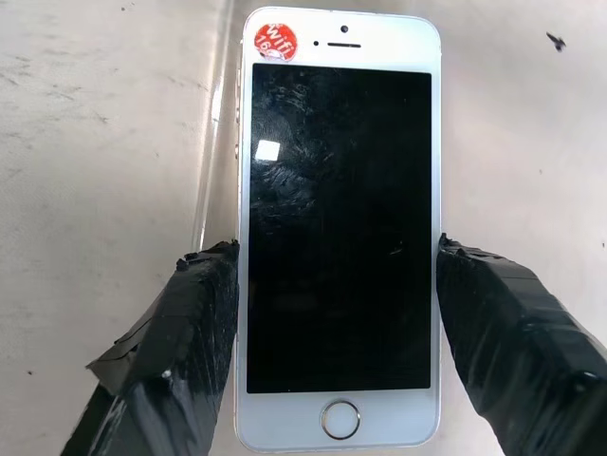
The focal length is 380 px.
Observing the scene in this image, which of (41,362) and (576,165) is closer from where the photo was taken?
(41,362)

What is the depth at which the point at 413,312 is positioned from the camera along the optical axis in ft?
0.320

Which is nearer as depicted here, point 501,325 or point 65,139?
point 501,325

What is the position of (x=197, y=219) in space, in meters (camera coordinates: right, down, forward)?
(-0.028, -0.002, 0.102)

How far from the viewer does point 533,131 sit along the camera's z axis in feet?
0.397

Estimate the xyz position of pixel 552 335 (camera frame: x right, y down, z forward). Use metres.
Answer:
(0.040, 0.017, 0.059)

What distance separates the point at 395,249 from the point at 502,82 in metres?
0.070

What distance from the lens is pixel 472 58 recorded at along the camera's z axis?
0.386 ft

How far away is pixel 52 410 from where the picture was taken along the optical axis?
0.314 ft

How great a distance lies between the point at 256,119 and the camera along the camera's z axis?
0.096 m

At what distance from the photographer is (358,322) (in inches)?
3.77

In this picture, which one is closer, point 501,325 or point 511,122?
point 501,325

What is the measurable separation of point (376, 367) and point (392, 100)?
7.1 centimetres

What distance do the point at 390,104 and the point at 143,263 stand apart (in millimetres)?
79

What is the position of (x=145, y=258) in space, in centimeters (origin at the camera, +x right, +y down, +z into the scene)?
(-4.1, 0.8, 10.0)

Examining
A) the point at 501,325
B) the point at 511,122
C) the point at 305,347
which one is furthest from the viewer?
the point at 511,122

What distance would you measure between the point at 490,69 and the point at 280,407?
119mm

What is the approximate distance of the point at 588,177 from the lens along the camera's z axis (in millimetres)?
124

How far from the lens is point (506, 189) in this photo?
120mm

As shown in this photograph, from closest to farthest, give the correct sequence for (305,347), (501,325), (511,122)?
(501,325) → (305,347) → (511,122)

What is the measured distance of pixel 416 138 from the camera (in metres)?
0.101

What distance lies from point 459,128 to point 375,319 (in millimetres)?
67

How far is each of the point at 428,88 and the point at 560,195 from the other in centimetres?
6.1
